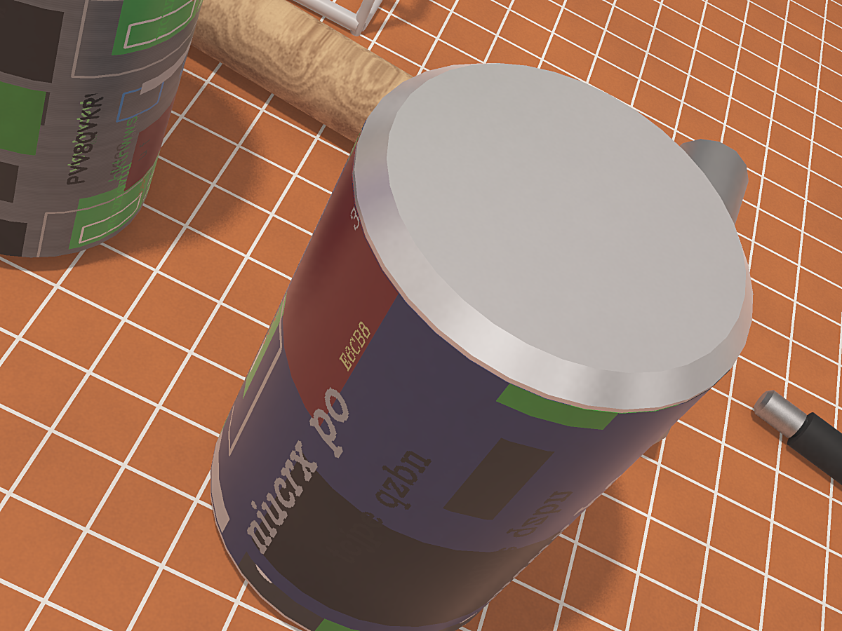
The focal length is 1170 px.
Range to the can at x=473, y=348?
6.8 inches.
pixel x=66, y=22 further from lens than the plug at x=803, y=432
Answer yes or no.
No.
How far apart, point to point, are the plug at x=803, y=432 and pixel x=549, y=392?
7.2 inches.
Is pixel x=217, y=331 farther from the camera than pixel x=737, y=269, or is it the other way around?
Pixel x=217, y=331.
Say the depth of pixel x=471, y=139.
7.7 inches.
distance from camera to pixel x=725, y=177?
14.1 inches.
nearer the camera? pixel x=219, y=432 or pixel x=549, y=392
Pixel x=549, y=392.
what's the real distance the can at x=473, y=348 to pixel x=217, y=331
5.1 inches.
